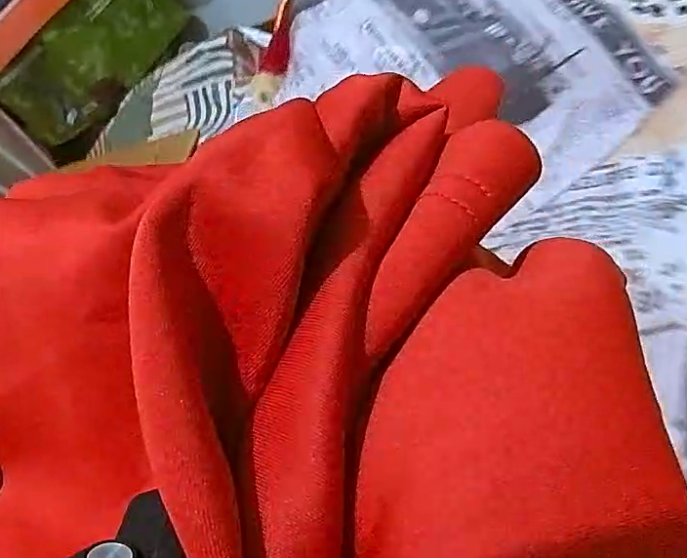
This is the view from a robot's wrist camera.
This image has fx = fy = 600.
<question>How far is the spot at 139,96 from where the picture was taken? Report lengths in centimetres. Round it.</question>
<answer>100</answer>
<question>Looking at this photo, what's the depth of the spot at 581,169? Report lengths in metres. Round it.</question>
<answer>0.37</answer>
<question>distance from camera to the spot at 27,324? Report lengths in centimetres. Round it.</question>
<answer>15</answer>
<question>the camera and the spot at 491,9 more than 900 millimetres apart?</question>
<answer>No</answer>
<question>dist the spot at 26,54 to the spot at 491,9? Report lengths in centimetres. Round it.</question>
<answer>121</answer>
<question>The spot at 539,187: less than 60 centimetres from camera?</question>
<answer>Yes</answer>
